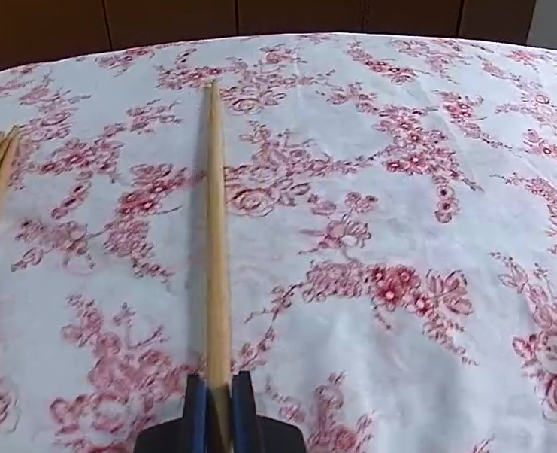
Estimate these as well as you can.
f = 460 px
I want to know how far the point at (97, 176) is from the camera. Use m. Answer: Looks like 0.192 m.
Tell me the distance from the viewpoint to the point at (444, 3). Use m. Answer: The point at (444, 3) sits about 1.357 m away.
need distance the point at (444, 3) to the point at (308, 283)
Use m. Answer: Approximately 1.536 m.
